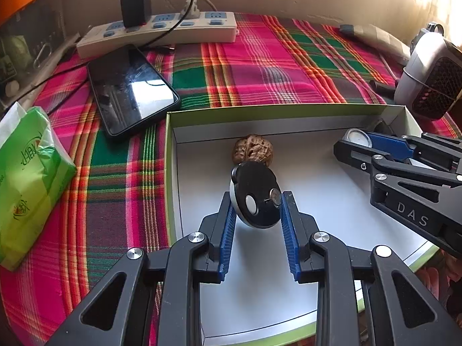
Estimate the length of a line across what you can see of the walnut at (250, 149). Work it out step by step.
Real size ≈ 2.6 cm
Edges: (233, 148), (272, 151)
Size in pixels = √((272 - 233)² + (151 - 148)²) = 39 px
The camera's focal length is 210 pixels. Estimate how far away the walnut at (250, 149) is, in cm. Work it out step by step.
Depth = focal length · real size / size in pixels = 210 · 2.6 / 39 = 14.0 cm
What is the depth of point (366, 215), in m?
0.145
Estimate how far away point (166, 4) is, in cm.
31.9
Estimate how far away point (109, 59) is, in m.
0.196
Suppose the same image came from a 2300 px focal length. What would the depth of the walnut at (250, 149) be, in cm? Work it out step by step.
Depth = focal length · real size / size in pixels = 2300 · 2.6 / 39 = 153.3 cm
